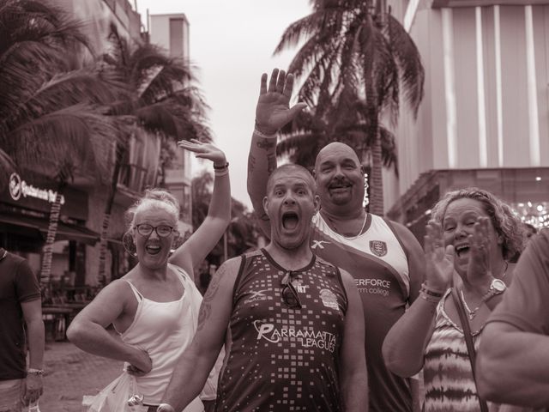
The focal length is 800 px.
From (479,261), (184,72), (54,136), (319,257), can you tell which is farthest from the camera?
(184,72)

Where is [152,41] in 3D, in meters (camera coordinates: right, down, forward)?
(-9.89, -13.29, 64.56)

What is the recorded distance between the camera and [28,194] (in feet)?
86.2

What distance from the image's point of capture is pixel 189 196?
65.4 metres

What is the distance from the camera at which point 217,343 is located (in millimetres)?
3217

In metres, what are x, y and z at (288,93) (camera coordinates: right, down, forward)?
(0.07, -0.57, 4.10)

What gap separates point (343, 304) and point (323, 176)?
3.46 ft

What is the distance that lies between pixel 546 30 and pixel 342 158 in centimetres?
2889

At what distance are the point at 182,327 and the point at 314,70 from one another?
24591 mm

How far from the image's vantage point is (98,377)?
14.1m

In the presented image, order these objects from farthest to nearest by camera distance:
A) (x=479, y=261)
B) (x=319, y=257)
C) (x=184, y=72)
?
(x=184, y=72) > (x=319, y=257) > (x=479, y=261)

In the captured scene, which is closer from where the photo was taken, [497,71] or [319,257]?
[319,257]

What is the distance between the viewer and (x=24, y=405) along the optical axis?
536 centimetres

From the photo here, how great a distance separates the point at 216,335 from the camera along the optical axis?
10.5ft

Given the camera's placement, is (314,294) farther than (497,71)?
No

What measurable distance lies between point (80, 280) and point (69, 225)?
7548 millimetres

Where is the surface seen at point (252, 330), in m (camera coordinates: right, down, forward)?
(-0.08, 0.48, 3.08)

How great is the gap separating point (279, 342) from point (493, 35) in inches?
1171

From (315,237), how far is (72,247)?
31910 millimetres

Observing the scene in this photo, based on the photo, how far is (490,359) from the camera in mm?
1759

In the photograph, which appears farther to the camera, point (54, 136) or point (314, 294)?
point (54, 136)

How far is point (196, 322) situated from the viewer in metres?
4.28

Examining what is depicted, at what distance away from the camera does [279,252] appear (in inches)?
130
